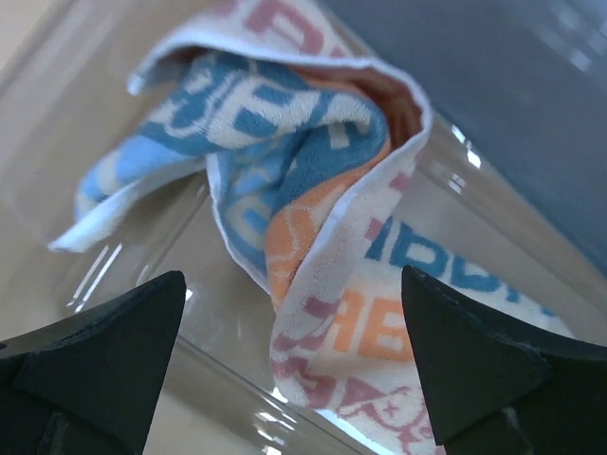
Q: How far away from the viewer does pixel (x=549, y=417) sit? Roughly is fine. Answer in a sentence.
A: It's about 60 millimeters away.
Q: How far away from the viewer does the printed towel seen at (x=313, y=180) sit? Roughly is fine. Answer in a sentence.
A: It's about 183 millimeters away.
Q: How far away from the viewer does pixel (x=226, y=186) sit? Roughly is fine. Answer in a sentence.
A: It's about 201 millimeters away.
